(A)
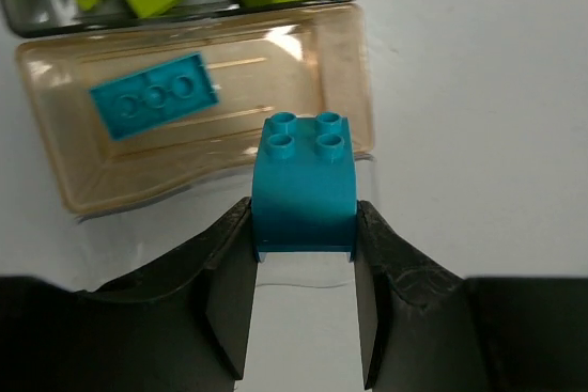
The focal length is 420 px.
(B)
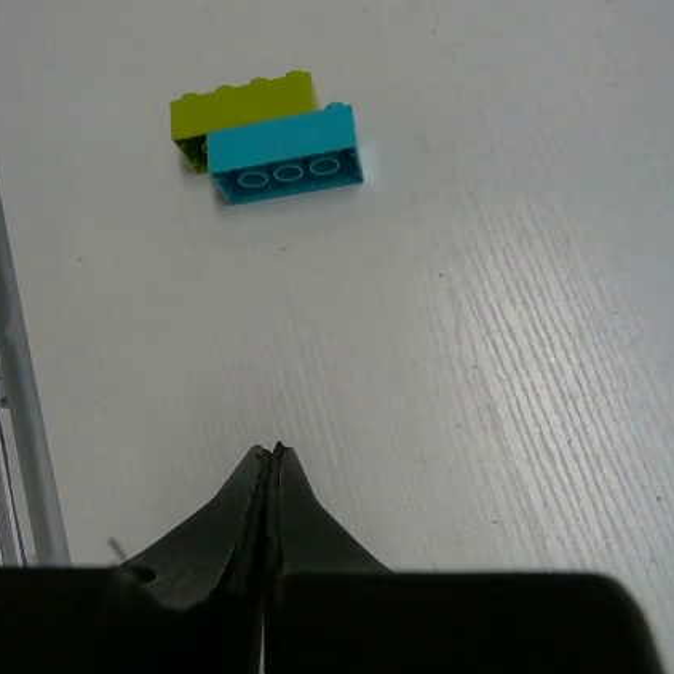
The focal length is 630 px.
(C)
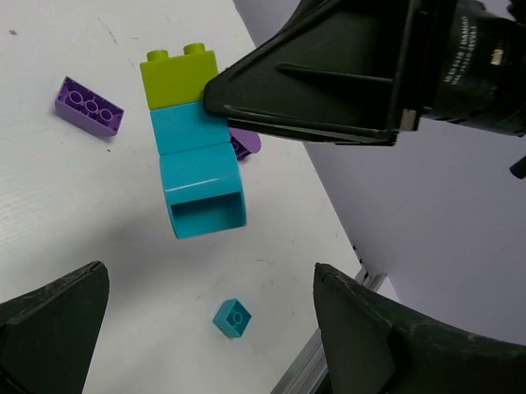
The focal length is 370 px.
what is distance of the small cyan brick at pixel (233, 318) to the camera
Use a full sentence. From the viewpoint of this photo, the small cyan brick at pixel (233, 318) is 0.425 m away.
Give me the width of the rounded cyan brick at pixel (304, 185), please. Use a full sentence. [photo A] The true width of the rounded cyan brick at pixel (304, 185) is 0.032 m.
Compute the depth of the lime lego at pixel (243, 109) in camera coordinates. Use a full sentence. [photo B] By my estimate, the lime lego at pixel (243, 109) is 0.267 m from the camera.
